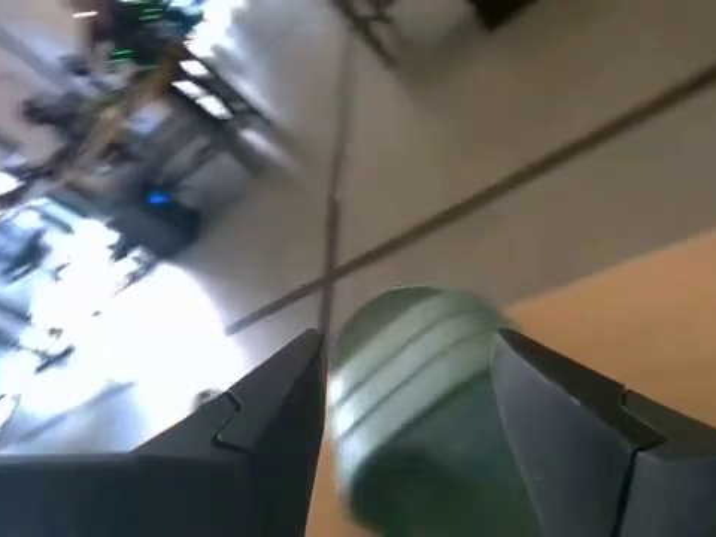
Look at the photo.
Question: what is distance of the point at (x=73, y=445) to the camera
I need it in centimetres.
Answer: 321.5 centimetres.

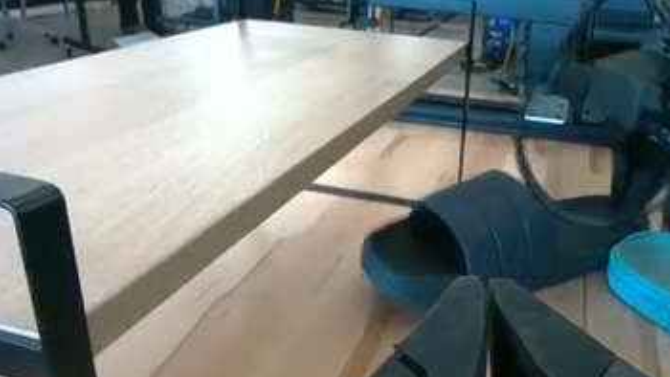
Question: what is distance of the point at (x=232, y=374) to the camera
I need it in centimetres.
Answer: 31.9 centimetres.

